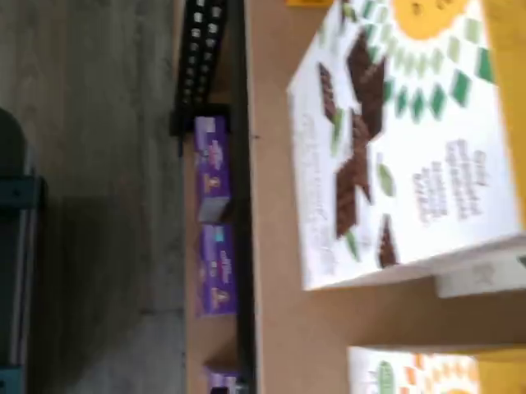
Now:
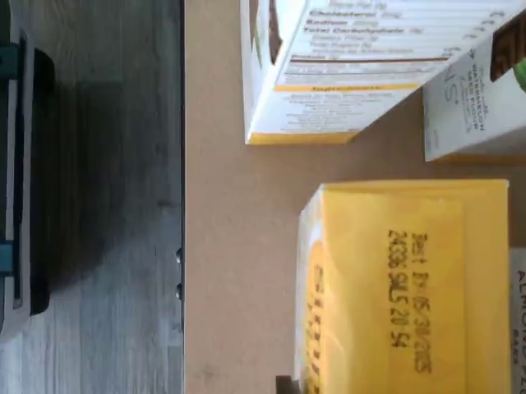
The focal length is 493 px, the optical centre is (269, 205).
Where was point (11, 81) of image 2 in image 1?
[22, 211]
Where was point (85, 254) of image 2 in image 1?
[65, 368]
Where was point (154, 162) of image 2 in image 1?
[137, 272]
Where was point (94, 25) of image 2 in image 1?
[83, 145]
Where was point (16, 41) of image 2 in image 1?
[29, 173]
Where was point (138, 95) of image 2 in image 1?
[123, 208]
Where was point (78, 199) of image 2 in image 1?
[60, 311]
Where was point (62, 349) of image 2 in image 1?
out of view
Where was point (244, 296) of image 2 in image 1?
out of view
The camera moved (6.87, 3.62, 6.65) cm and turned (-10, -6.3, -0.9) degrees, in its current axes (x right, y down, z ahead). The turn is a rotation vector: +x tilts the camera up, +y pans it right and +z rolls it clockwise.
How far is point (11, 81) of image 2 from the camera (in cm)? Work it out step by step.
Same point in image 1: (22, 211)
Lens distortion: small
With the camera's turn undone = (22, 211) rotated by (10, 6.3, 0.9) degrees = (84, 123)
Disparity in x = 84 - 11 = 73 px
Pixels from centre = 84 - 269 = -185 px
Depth = (focal length · move right - pixels from centre · move ahead) / disparity = (493 · 6.87 - (-185) · 6.65) / 73 = (3386.91 - (-1230.25)) / 73 = 4617.16 / 73 = 63.2 cm
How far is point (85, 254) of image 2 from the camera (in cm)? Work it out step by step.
Same point in image 1: (65, 368)
Lens distortion: small
With the camera's turn undone = (65, 368) rotated by (10, 6.3, 0.9) degrees = (131, 270)
Disparity in x = 131 - 85 = 46 px
Pixels from centre = 131 - 269 = -138 px
Depth = (focal length · move right - pixels from centre · move ahead) / disparity = (493 · 6.87 - (-138) · 6.65) / 46 = (3386.91 - (-917.7)) / 46 = 4304.61 / 46 = 93.6 cm
